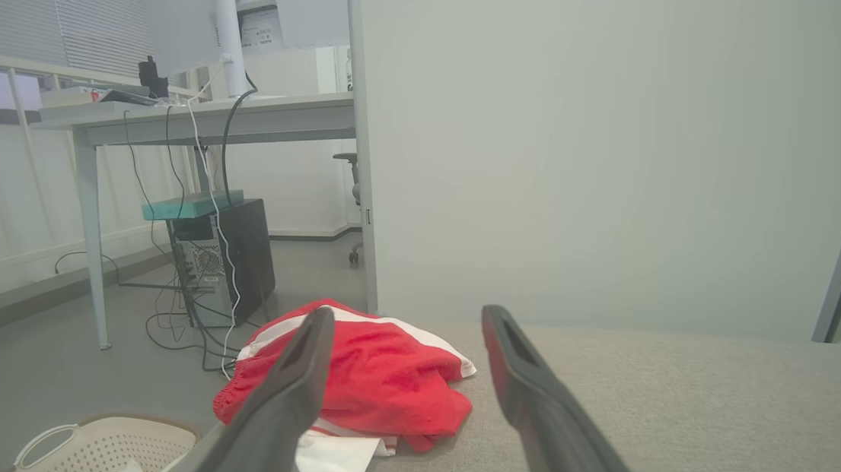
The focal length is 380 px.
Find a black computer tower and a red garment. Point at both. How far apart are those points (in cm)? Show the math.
Black computer tower: at (209, 287), depth ≈ 134.4 cm
Red garment: at (392, 397), depth ≈ 30.0 cm
Gap across the image ≈ 72.6 cm
Depth gap = 134.4 - 30.0 = 104.4 cm
Straight-line distance = sqrt(gap across the image^2 + depth gap^2) = sqrt(72.6^2 + 104.4^2) = 127.2 cm
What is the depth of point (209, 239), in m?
1.317
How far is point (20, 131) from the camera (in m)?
1.677
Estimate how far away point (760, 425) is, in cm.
32.0
